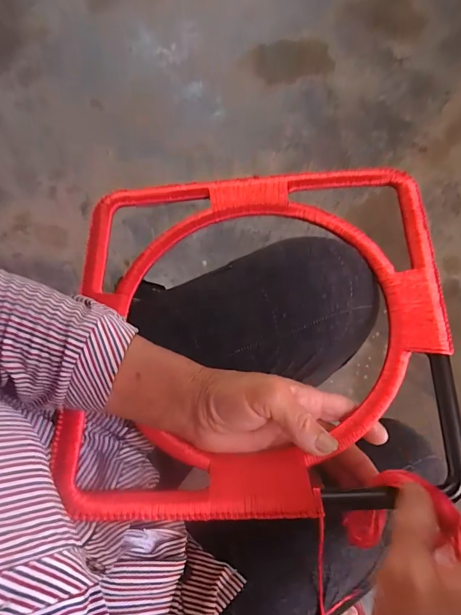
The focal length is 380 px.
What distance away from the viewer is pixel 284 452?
28.5cm

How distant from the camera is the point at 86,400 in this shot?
11.70 inches

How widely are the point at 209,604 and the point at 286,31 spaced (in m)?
1.399

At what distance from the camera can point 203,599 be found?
266mm

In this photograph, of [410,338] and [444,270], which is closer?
[410,338]

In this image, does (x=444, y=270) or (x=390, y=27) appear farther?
(x=390, y=27)

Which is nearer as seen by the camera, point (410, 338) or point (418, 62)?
point (410, 338)

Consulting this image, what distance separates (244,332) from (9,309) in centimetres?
17.6

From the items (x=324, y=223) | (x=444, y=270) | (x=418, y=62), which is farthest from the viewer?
(x=418, y=62)

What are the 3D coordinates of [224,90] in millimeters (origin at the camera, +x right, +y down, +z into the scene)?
(-8, -513, 1107)

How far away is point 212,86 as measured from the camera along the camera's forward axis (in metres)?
1.106

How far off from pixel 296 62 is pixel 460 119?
0.457m

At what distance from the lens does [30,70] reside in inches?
50.17

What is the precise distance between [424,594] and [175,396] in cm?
19.7

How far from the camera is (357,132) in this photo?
1105mm

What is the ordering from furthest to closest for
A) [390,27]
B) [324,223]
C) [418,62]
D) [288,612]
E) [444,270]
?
1. [390,27]
2. [418,62]
3. [444,270]
4. [324,223]
5. [288,612]

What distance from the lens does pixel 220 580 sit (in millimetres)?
274

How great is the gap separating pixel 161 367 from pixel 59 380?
78 mm

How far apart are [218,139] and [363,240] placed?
873 millimetres

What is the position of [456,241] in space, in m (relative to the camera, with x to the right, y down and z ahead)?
(0.517, -0.134, 0.897)

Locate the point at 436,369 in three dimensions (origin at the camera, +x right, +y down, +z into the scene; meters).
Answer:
(0.176, 0.057, 0.312)

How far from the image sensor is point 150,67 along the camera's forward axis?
119.6 cm

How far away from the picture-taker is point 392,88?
1118mm
